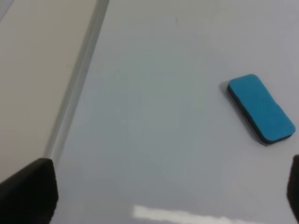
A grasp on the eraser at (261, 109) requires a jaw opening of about 3.6 cm.
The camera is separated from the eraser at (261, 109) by 30.8 cm.
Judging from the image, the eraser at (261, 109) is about 8.3 cm long.
